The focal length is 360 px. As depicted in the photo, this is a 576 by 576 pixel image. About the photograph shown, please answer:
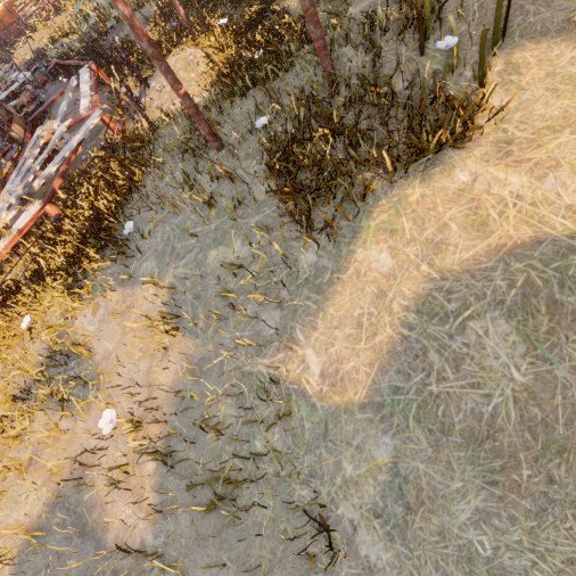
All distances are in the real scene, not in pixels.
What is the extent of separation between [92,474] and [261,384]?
9.45 ft

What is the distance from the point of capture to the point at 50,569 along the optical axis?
4.38m

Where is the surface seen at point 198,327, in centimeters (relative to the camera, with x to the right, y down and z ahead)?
(-115, 52, 468)

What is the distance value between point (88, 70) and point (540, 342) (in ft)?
44.0

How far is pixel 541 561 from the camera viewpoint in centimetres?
247

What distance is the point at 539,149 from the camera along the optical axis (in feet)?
12.9

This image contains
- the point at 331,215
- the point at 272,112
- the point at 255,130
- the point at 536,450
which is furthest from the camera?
the point at 255,130

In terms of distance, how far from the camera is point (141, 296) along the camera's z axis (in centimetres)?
583

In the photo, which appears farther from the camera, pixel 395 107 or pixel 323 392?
pixel 395 107

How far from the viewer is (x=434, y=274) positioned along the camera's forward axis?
12.4 feet

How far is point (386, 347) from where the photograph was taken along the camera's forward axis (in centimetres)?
367

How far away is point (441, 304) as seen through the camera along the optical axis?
3620 mm

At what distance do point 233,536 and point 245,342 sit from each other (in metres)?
2.08

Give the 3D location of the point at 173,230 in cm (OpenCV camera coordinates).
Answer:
(-188, -93, 602)

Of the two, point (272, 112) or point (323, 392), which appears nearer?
point (323, 392)

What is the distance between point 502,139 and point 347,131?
1755mm

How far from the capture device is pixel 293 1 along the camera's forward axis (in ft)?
29.5

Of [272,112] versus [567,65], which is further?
[272,112]

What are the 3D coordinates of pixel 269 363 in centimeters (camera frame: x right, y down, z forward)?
(-22, 90, 423)

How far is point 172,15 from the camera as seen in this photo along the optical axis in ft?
43.9

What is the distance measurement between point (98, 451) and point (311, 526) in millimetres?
3381

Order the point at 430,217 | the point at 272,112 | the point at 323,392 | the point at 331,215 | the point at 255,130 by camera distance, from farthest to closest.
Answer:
1. the point at 255,130
2. the point at 272,112
3. the point at 331,215
4. the point at 430,217
5. the point at 323,392

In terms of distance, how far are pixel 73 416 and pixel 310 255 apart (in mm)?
4176
